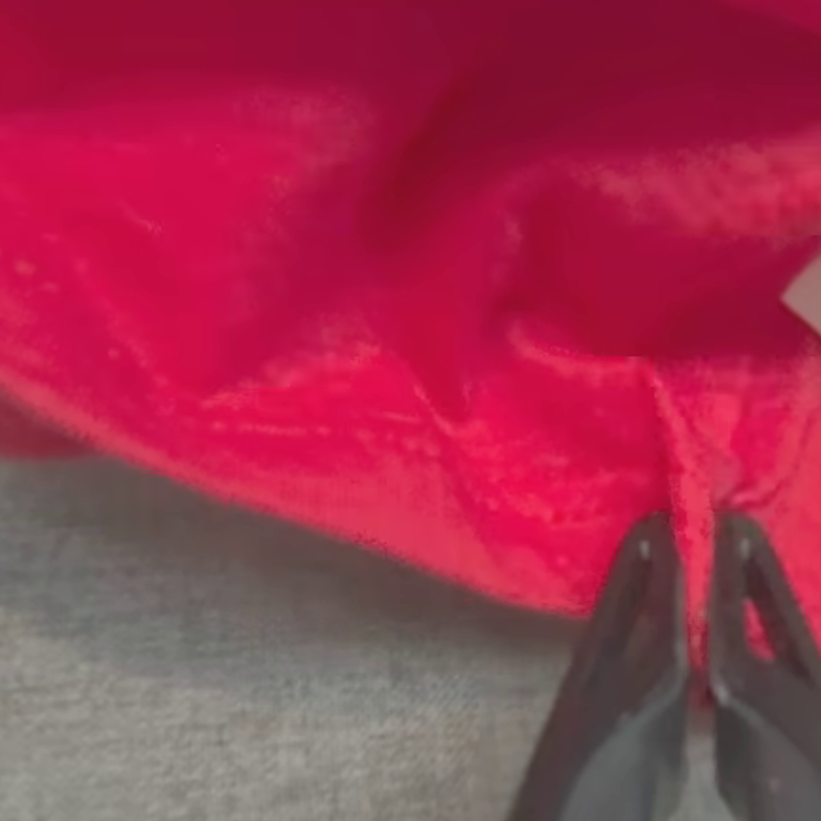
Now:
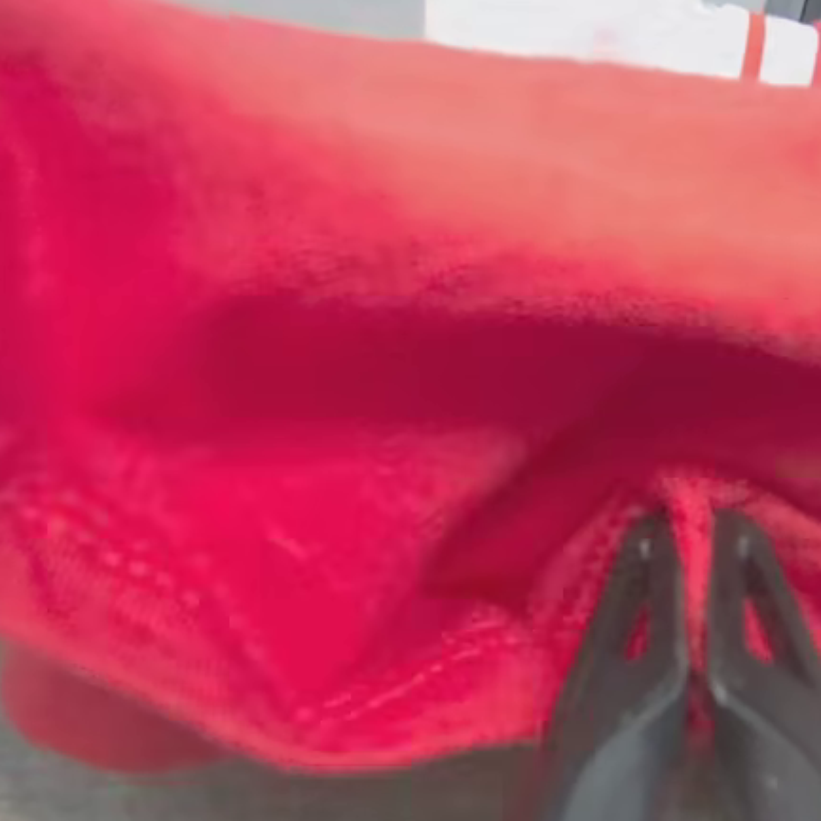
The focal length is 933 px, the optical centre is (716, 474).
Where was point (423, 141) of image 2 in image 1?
out of view
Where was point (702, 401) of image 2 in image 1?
[599, 37]
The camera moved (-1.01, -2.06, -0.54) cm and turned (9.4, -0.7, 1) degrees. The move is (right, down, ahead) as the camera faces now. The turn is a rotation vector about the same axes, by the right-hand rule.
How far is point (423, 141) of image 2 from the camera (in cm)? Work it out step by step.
Match in image 1: out of view, so can't triangulate
Depth ≈ 8.8 cm
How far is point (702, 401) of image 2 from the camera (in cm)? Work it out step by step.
Match in image 1: (599, 37)
Lens distortion: small
Corrected for the turn = (599, 37) rotated by (-9.4, 0.7, -1) degrees = (611, 214)
Disparity in y = 214 − 401 = -187 px
Pixels from centre = 214 − 474 = -260 px
Depth = (focal length × move down − pixels from centre × move ahead) / disparity = (933 × (-2.06) − (-260) × (-0.54)) / (-187) = (-1921.98 − 140.4) / (-187) = -2062.38 / (-187) = 11.0 cm
